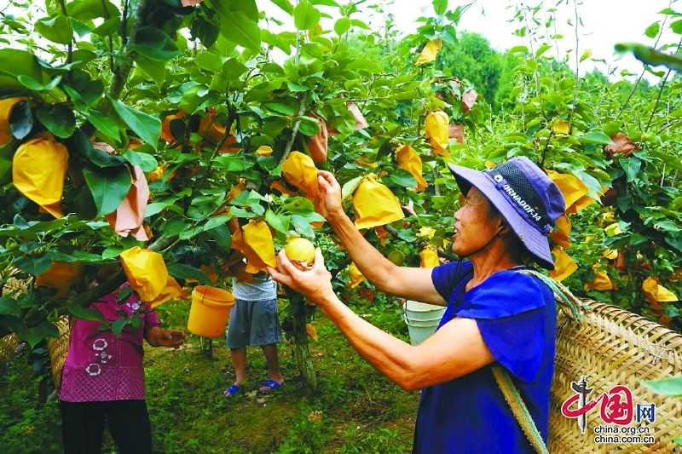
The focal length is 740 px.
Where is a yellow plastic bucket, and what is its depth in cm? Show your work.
Position in the image: (210, 311)
Edge pixels: (202, 336), (216, 288)
Span in pixels = sqrt((216 - 202)**2 + (336 - 288)**2) = 50 px
Actual span ~ 19.2 cm
Depth = focal length * actual span / span in pixels = 740 * 19.2 / 50 = 284.2 cm
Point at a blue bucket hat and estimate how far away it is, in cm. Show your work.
Position in the image: (519, 200)
Edge pixels: (448, 163), (553, 262)
Span in pixels = sqrt((553 - 448)**2 + (262 - 163)**2) = 144 px
Actual span ~ 36.2 cm
Depth = focal length * actual span / span in pixels = 740 * 36.2 / 144 = 186.0 cm
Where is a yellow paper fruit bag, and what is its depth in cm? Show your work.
Position in the image: (41, 171)
Edge pixels: (37, 137), (48, 212)
Span in pixels = sqrt((48 - 37)**2 + (212 - 137)**2) = 76 px
Actual span ~ 15.0 cm
Depth = focal length * actual span / span in pixels = 740 * 15.0 / 76 = 146.1 cm
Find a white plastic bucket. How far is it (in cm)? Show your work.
Position in the image: (421, 319)
Edge pixels: (413, 344), (426, 304)
Span in pixels = sqrt((426 - 413)**2 + (344 - 304)**2) = 42 px
Actual span ~ 23.1 cm
Depth = focal length * actual span / span in pixels = 740 * 23.1 / 42 = 407.0 cm
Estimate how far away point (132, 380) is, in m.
2.634
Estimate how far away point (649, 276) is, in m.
2.962
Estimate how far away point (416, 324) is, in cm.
405.3
